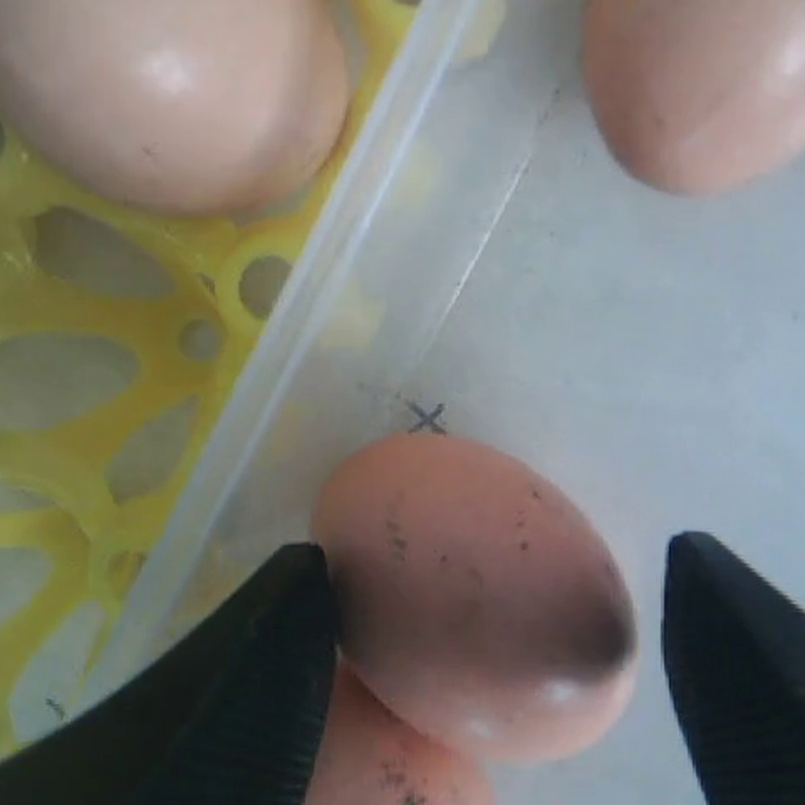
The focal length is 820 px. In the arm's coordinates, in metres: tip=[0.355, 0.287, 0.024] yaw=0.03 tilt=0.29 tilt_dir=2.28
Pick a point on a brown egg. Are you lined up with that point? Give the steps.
Brown egg: pixel (183, 108)
Spot straight below the gripper: (495, 601)
Gap right in the picture: about -0.039 m
Gap up in the picture: about 0.066 m
Picture right, in the arm's axes = (cos(yaw), sin(yaw)) = (cos(0.03), sin(0.03)) = (1.000, 0.030)
Picture up, in the arm's axes = (-sin(yaw), cos(yaw)) = (-0.030, 1.000)
Move = gap right * picture right + gap up * picture up = -0.039 * (1.000, 0.030) + 0.066 * (-0.030, 1.000) = (-0.041, 0.065) m
New position = tip + move = (0.355, 0.287) + (-0.041, 0.065) = (0.314, 0.352) m
Distance to move = sqrt((-0.041)^2 + 0.065^2) = 0.077 m
Lined up (within 0.02 m)? 0.077 >= 0.02, so no
